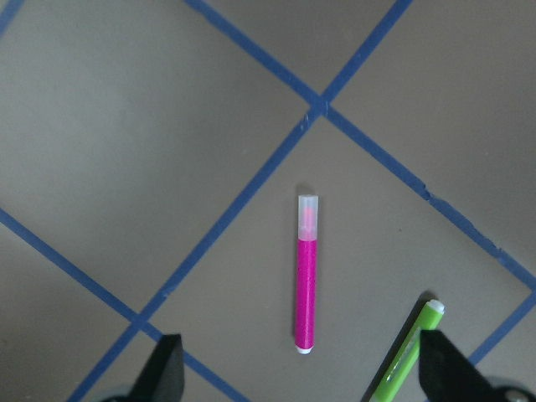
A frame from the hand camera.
<question>how much do i slide the jaws over and up or down so they're lined up on the pink pen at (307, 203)
(A) right: 1.8 cm, up: 4.3 cm
(B) right: 1.8 cm, down: 4.3 cm</question>
<answer>(A)</answer>
<question>how far away is the pink pen from the camera in this shot
(A) 2.9 cm
(B) 30.9 cm
(C) 14.1 cm
(D) 6.4 cm</question>
<answer>(B)</answer>
